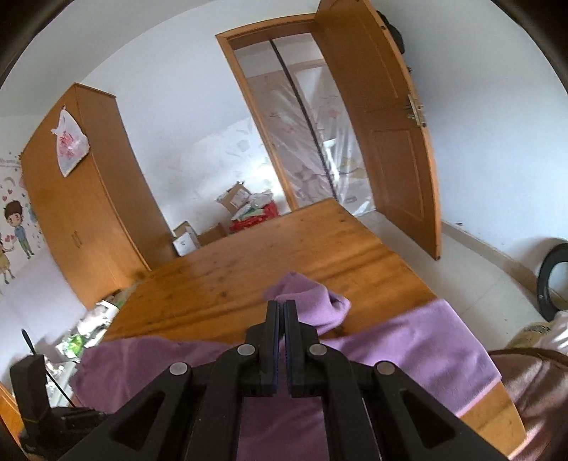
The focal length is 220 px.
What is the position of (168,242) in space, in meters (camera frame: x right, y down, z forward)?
(-0.869, -0.052, 1.515)

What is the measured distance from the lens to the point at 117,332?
0.430 m

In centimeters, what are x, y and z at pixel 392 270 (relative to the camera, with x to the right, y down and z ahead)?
(16.3, 3.2, 29.4)

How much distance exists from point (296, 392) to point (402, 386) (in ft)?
0.122

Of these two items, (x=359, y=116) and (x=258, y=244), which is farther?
(x=359, y=116)

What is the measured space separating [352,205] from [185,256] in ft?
5.664

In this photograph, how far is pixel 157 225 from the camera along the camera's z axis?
4.643ft

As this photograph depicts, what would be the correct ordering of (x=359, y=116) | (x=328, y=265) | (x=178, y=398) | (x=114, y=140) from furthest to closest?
1. (x=359, y=116)
2. (x=114, y=140)
3. (x=328, y=265)
4. (x=178, y=398)

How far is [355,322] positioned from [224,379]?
0.712ft

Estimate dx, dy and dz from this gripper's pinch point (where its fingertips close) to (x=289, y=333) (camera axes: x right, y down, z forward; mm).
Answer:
(2, 0, -40)

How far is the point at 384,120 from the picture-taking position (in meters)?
1.123

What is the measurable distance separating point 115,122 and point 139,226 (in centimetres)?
88.4

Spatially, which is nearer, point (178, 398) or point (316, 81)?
point (178, 398)

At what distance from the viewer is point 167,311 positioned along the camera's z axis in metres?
0.436

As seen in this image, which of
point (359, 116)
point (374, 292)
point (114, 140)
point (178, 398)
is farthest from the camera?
point (359, 116)

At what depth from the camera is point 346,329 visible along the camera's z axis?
239 millimetres

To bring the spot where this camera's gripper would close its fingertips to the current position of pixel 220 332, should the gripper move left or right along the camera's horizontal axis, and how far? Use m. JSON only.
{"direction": "left", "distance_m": 0.098}

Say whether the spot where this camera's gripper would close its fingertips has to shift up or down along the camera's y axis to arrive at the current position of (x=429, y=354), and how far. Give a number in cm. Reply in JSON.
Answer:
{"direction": "down", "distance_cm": 6.6}

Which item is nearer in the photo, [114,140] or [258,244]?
[258,244]

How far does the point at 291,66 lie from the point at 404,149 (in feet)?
4.249

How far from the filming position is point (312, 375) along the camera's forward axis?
0.068 metres

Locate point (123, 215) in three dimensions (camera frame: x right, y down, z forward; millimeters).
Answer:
(-930, -194, 1025)

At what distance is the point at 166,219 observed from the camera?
157.3 centimetres

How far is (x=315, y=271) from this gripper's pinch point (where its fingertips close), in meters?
0.247

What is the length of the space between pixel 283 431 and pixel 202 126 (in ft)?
5.597

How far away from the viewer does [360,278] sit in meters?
0.310

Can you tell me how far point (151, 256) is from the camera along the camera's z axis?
1203mm
